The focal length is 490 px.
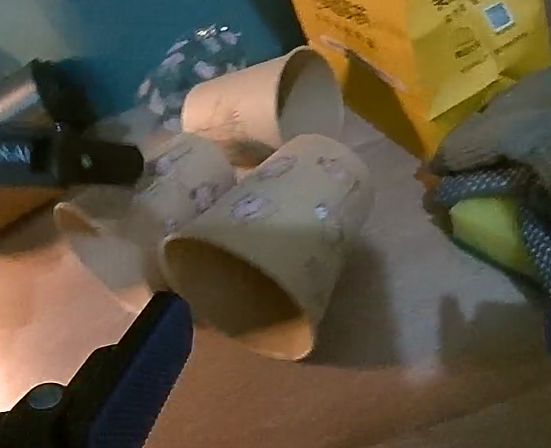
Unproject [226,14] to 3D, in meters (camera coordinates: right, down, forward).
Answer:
(-0.048, -0.182, 0.409)

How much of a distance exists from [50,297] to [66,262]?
0.029 metres

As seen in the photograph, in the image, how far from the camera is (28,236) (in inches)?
13.99

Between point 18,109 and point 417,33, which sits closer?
point 417,33

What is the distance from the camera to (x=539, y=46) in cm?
22.4

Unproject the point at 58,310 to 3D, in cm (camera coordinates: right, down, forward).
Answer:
(-13.6, 5.6, 28.6)

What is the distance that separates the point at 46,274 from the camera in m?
0.315

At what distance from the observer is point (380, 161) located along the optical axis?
0.931 ft

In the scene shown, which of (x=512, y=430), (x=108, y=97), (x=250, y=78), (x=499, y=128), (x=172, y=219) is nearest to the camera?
(x=512, y=430)

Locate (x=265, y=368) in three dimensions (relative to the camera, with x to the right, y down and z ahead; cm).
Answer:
(-0.6, 6.4, 21.5)

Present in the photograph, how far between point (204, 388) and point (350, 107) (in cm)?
20.1

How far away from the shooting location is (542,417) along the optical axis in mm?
152

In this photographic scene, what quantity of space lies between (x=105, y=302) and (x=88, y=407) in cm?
21.0

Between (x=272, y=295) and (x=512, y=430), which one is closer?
(x=512, y=430)

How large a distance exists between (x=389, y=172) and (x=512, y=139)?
104mm

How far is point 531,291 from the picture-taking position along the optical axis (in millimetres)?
189

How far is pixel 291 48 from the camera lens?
1.434 ft

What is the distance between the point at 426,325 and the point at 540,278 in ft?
0.172

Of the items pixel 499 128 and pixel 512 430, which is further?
pixel 499 128

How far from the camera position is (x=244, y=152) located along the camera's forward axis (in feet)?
0.933

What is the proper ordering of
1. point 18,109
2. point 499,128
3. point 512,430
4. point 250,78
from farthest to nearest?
1. point 18,109
2. point 250,78
3. point 499,128
4. point 512,430

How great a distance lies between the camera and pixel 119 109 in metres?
0.460

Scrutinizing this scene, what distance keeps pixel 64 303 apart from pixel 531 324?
0.850 feet
